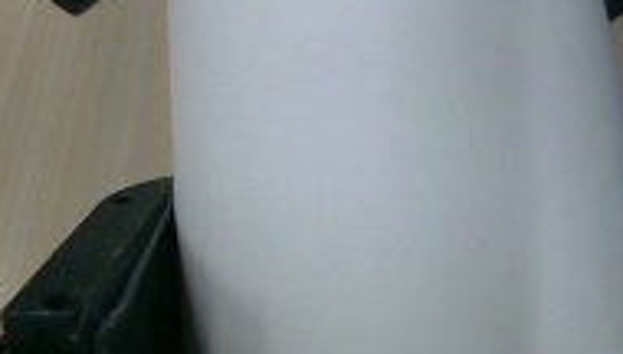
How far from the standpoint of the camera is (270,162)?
0.252ft

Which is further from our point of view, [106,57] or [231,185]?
[106,57]

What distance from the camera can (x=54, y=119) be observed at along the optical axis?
0.208 metres

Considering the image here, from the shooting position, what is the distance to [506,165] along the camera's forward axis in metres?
0.072

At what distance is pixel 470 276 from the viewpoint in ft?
0.233

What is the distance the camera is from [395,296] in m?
0.072

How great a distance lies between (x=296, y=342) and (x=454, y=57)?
33 millimetres

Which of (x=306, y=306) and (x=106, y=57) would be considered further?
(x=106, y=57)

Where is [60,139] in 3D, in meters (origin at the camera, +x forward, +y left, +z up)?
(0.205, 0.070, 0.011)

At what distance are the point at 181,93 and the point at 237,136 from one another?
0.012m

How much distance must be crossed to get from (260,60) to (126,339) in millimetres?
32

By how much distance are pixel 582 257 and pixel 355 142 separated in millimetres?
26

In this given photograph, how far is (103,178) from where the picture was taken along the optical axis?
19.6 centimetres

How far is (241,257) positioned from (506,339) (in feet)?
0.091

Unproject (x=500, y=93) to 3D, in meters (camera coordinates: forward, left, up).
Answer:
(0.073, -0.020, 0.009)

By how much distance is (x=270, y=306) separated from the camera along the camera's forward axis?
70mm

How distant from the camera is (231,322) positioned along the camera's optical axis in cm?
7.2

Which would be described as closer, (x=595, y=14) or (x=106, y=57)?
(x=595, y=14)

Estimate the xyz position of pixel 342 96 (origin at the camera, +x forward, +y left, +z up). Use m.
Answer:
(0.075, -0.003, 0.008)

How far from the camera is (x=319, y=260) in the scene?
0.240 ft
